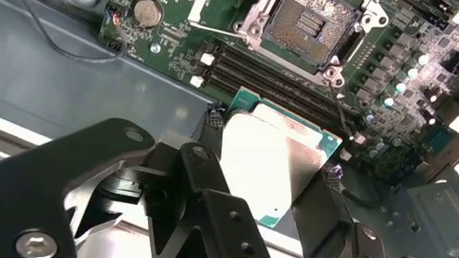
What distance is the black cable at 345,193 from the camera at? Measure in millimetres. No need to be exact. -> 314
